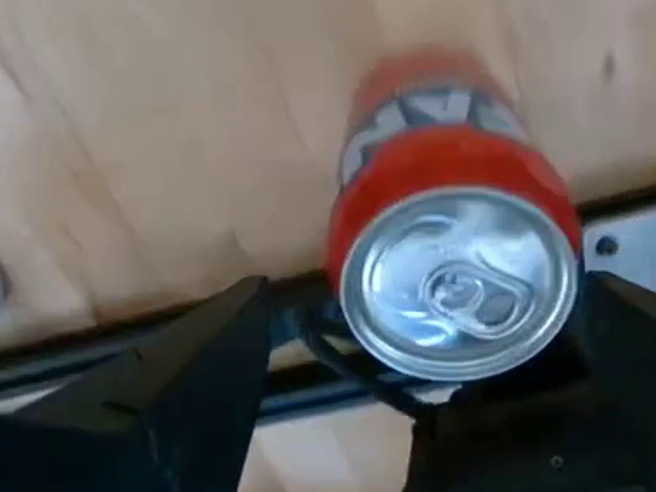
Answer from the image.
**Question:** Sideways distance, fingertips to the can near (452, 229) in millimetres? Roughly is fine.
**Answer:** 6 mm to the right

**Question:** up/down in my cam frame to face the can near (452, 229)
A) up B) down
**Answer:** A

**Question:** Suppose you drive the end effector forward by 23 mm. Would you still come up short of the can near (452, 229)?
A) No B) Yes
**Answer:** A

